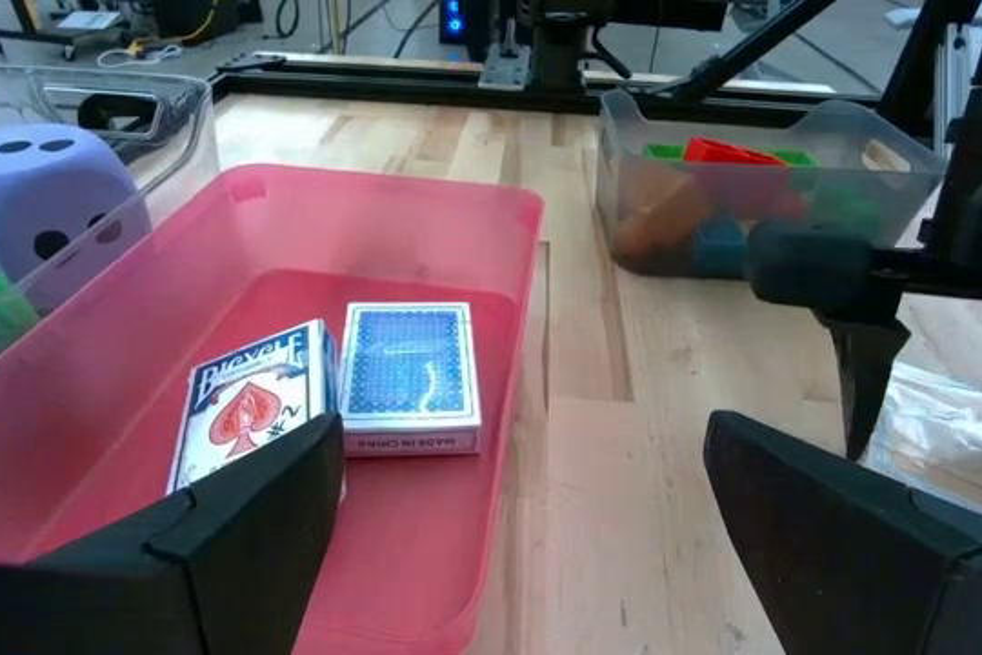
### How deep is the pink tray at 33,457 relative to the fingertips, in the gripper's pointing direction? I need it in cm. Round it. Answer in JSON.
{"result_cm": 10}

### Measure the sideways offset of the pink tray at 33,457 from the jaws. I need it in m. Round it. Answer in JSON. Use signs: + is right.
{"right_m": -0.18}

